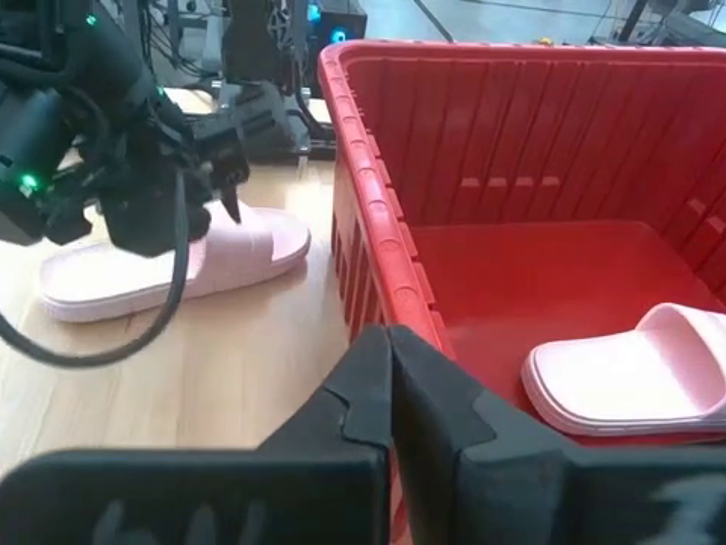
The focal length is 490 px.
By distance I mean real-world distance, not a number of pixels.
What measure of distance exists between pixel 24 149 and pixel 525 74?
43.0cm

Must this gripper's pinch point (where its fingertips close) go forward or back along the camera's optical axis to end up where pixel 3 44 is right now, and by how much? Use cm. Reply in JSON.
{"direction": "forward", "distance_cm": 9.5}

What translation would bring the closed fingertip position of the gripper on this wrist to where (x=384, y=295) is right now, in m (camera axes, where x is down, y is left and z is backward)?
(-0.008, -0.003, -0.109)

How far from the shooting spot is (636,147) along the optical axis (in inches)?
21.84

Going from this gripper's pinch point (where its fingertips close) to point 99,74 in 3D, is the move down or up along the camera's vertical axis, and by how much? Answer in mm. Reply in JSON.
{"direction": "up", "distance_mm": 117}

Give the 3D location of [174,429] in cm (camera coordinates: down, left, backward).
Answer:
(11.7, 14.1, -36.2)

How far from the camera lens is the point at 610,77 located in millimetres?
495

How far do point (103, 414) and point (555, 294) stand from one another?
438mm

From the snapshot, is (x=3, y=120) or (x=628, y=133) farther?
(x=628, y=133)

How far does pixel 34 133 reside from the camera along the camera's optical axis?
0.710 ft

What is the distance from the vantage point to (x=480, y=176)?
54.7cm

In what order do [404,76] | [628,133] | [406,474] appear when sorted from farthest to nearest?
1. [628,133]
2. [404,76]
3. [406,474]

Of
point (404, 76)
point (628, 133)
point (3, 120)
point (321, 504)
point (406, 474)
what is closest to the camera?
point (321, 504)

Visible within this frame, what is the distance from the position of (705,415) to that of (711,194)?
10.65 inches

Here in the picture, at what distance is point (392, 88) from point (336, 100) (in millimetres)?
132

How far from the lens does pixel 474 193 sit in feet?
1.839

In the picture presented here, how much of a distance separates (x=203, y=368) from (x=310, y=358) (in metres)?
0.091

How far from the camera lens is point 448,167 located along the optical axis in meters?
0.531

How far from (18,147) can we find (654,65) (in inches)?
21.45

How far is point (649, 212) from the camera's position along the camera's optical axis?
61.1 cm

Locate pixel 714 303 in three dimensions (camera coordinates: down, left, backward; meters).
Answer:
(0.033, -0.374, -0.533)

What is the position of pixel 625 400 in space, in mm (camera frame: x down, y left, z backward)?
(101, -208, -396)

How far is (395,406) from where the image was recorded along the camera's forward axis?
0.091 meters

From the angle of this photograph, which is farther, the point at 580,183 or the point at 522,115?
the point at 580,183

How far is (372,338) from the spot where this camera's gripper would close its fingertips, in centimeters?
1.5

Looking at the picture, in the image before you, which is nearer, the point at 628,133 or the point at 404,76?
the point at 404,76

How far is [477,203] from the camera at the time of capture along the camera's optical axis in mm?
571
